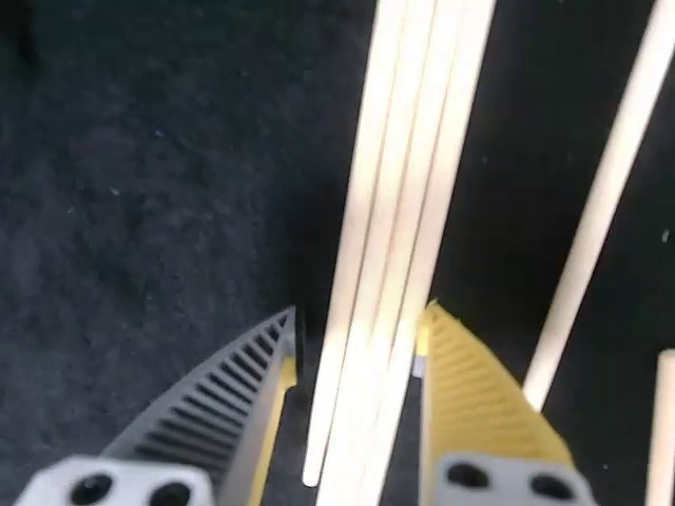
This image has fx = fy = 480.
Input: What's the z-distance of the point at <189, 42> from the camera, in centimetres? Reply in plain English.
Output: Seen from the camera, the point at <189, 42> lies at a depth of 9.6cm.
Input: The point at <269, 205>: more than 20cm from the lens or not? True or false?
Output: false
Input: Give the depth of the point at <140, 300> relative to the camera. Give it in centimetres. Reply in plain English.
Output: The camera is separated from the point at <140, 300> by 11.6cm.
